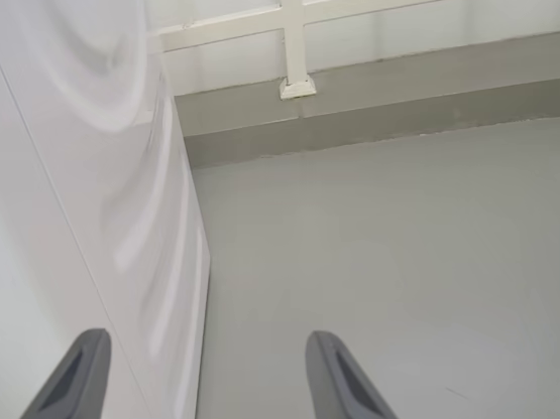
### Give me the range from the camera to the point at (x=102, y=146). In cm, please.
34.7

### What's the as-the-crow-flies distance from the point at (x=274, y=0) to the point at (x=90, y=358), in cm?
112.0

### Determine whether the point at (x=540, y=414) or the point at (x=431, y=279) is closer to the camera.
point at (x=540, y=414)

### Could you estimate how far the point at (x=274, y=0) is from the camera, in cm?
111.5

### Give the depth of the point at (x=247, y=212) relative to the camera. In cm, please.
90.8

